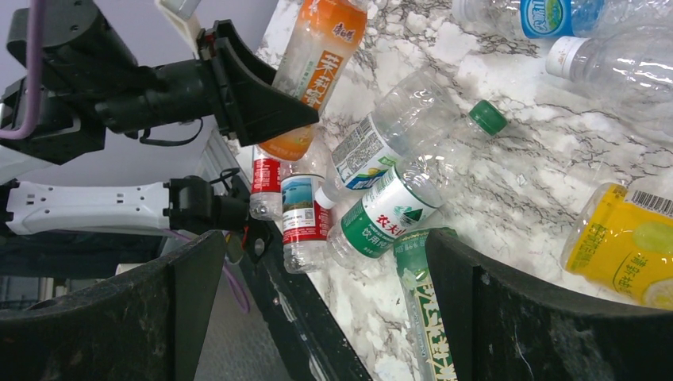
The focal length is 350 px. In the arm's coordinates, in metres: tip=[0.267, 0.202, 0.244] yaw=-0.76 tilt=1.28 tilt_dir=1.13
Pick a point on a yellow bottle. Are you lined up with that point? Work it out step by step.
Yellow bottle: at (617, 250)
Going straight down, the gripper lands at: (515, 259)
Offset right in the image ~ 0.083 m
Offset up in the image ~ -0.003 m
Image right, in the arm's axes = (cos(yaw), sin(yaw)) = (cos(-0.76), sin(-0.76)) = (0.725, -0.689)
Image up, in the arm's axes = (-sin(yaw), cos(yaw)) = (0.689, 0.725)
Move = offset right * image right + offset up * image up = 0.083 * (0.725, -0.689) + (-0.003) * (0.689, 0.725) = (0.058, -0.059) m
Target = tip + move = (0.267, 0.202) + (0.058, -0.059) = (0.325, 0.143) m
Length of the move = sqrt(0.058**2 + (-0.059)**2) = 0.083 m
Lined up (within 0.02 m)? 0.083 >= 0.02, so no
